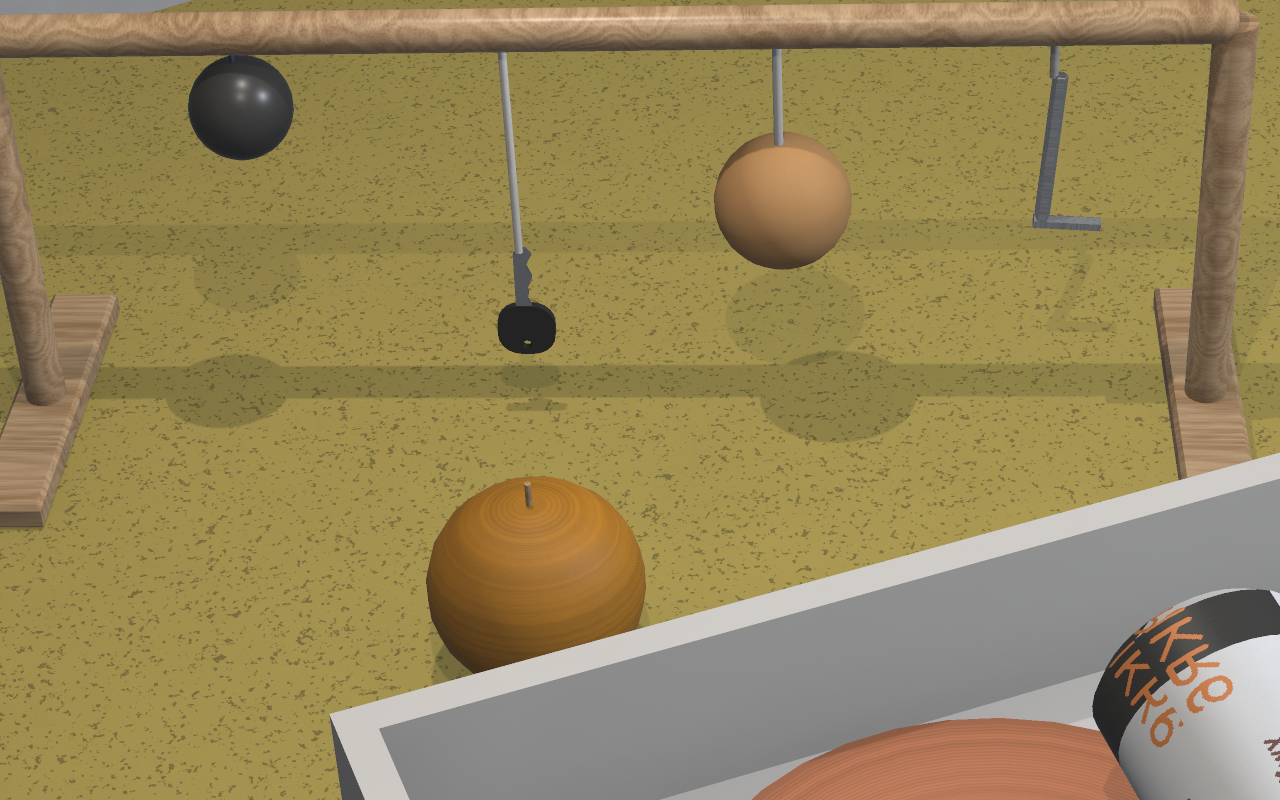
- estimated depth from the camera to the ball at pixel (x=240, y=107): 118 cm
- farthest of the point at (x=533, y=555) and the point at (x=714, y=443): the point at (x=714, y=443)
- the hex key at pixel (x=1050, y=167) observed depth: 119 cm
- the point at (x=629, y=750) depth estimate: 106 cm
